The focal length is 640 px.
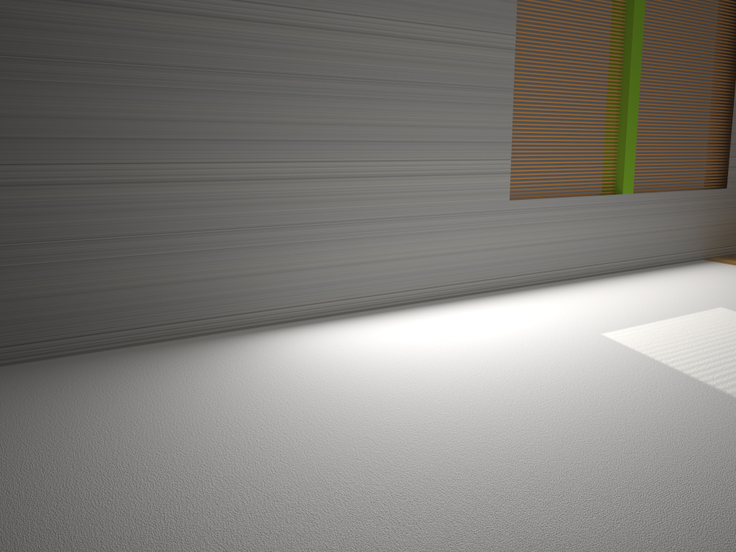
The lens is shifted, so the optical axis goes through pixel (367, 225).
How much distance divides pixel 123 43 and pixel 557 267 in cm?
348

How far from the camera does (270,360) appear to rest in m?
3.16

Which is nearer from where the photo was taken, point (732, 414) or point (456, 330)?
point (732, 414)

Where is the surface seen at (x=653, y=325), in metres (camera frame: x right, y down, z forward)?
(1.72, 0.61, 3.82)

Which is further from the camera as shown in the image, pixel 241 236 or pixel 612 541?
pixel 241 236

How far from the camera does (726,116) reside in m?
6.31

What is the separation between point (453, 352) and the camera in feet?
10.8

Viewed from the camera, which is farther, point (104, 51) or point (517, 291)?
point (517, 291)

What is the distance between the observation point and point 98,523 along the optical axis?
1811 mm

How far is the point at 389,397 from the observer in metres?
2.71

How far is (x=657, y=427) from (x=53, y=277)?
9.16 ft

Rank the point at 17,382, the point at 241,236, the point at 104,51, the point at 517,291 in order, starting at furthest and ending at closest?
the point at 517,291 → the point at 241,236 → the point at 104,51 → the point at 17,382

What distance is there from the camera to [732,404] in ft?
8.79

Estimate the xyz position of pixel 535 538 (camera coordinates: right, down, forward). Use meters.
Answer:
(0.46, 0.87, 1.76)

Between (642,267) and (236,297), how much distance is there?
3.68 meters

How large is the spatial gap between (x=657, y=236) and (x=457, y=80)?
8.51 ft

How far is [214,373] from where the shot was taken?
298cm

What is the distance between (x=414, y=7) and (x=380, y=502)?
3049 millimetres

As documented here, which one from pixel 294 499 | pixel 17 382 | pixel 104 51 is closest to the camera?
pixel 294 499

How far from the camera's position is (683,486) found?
2.03 meters

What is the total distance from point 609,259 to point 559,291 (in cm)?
88

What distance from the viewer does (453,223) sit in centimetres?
438

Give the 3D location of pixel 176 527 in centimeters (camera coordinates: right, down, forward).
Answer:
(-54, 85, 180)
